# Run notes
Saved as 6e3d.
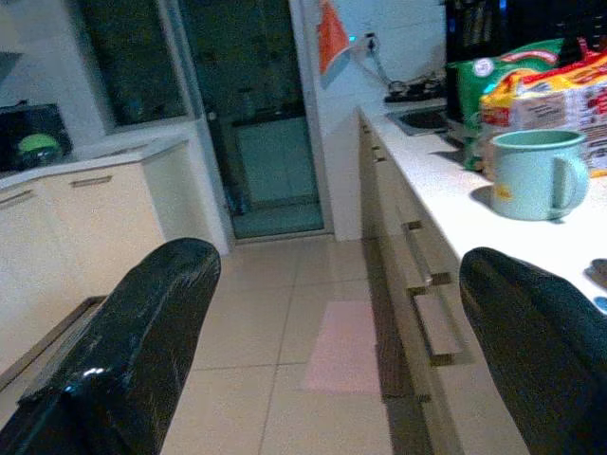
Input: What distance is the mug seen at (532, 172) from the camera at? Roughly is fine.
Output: 38 centimeters.
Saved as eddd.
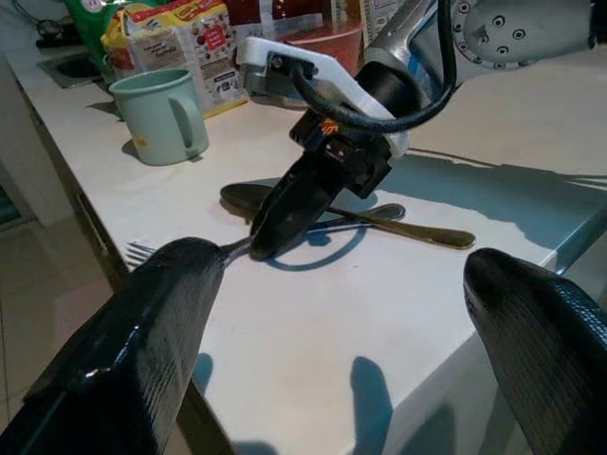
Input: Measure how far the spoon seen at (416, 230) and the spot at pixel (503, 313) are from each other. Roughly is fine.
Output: 17 centimeters.
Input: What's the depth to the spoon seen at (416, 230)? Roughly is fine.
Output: 25 centimeters.
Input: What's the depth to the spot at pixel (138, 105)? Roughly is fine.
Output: 36 centimeters.
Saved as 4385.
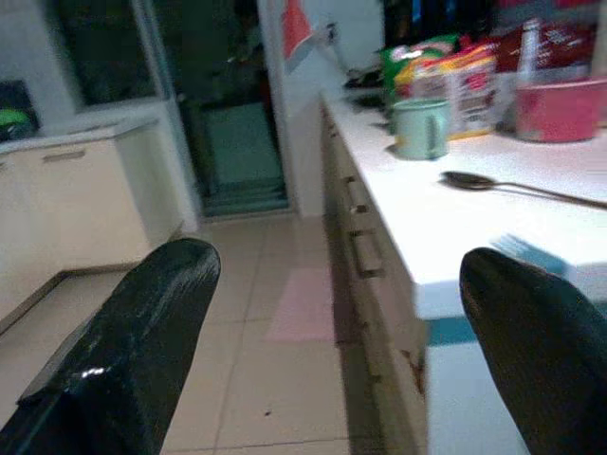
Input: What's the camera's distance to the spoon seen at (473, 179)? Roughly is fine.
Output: 44 centimeters.
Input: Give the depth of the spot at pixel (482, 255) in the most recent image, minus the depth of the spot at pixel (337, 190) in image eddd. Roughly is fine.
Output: -15 centimeters.
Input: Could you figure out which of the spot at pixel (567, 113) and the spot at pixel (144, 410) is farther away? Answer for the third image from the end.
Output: The spot at pixel (567, 113).
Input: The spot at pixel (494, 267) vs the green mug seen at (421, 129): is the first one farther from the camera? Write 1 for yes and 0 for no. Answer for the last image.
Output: 0
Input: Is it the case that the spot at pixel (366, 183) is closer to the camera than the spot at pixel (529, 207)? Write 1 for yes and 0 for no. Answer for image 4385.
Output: 0
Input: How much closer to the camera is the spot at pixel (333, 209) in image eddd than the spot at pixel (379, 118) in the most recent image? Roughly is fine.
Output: 66 centimeters.
